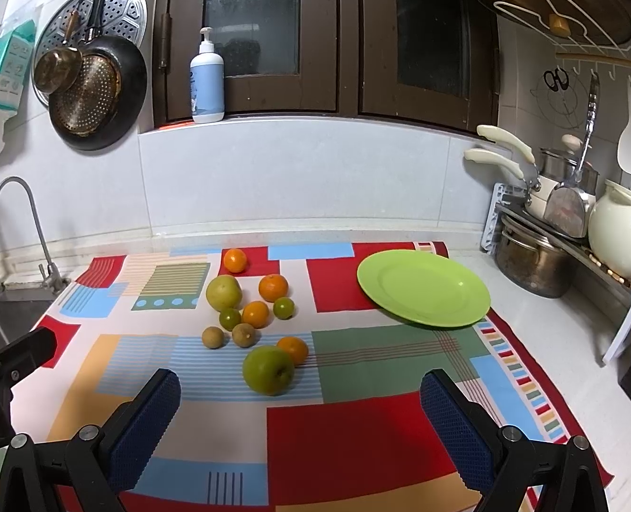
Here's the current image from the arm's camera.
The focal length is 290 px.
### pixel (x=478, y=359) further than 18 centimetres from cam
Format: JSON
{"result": true}

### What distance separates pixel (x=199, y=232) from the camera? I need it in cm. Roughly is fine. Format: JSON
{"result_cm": 53}

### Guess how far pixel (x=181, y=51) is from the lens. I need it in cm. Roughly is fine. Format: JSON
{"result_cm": 42}

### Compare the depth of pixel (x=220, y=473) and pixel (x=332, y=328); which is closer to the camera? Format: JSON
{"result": "pixel (x=220, y=473)"}

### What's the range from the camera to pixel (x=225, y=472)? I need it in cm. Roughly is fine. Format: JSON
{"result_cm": 18}

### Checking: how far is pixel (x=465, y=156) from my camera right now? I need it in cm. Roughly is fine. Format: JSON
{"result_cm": 51}

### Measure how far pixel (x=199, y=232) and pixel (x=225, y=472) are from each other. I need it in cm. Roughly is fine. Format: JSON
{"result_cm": 44}

